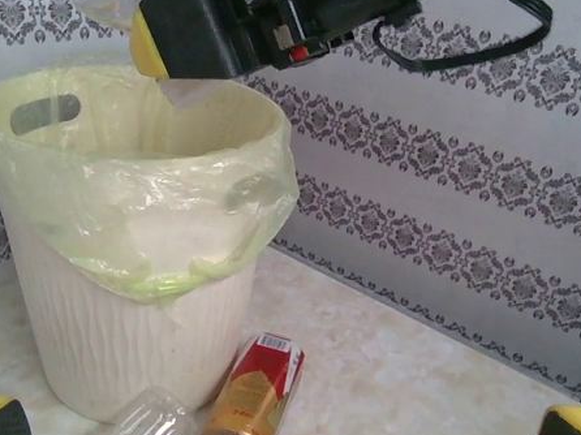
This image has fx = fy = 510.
Treating the picture as a map oriented with south at the top, which is further south: the red-labelled bottle at x=254, y=399 or the slack liner at x=196, y=184?
Answer:
The slack liner
If one arm comes in from the left edge of the photo and another from the right, which arm is farther from the bin at x=116, y=340, right or left?
Answer:
Right
Suppose I mirror this picture across its vertical axis. Would the bin at x=116, y=340 then appear on the left or right?
Answer:
Right
